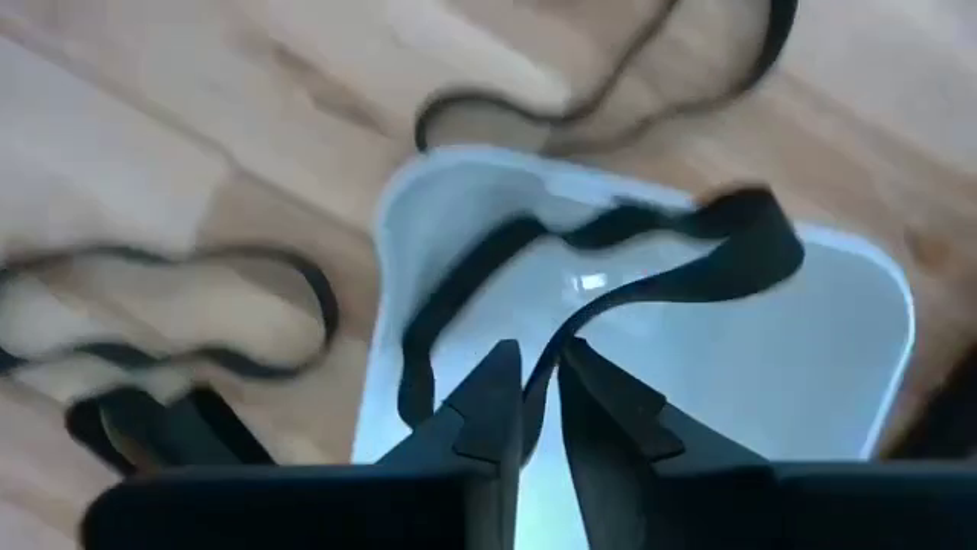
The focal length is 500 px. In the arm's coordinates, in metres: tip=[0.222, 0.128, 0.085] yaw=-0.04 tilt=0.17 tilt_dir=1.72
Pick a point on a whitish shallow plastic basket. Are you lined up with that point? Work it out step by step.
Whitish shallow plastic basket: at (855, 382)
Going straight down, the gripper lands at: (531, 276)
Offset right in the image ≈ 0.139 m
Offset up in the image ≈ -0.046 m
Image right, in the arm's axes = (cos(yaw), sin(yaw)) = (cos(-0.04), sin(-0.04)) = (0.999, -0.040)
Image up, in the arm's axes = (-sin(yaw), cos(yaw)) = (0.040, 0.999)
Move = offset right × image right + offset up × image up = 0.139 × (0.999, -0.040) + (-0.046) × (0.040, 0.999) = (0.137, -0.052) m
Target = tip + move = (0.222, 0.128) + (0.137, -0.052) = (0.359, 0.076) m
Length of the move = √(0.137² + (-0.052)²) = 0.147 m
Lined up (within 0.02 m)? 0.147 ≥ 0.02, so no
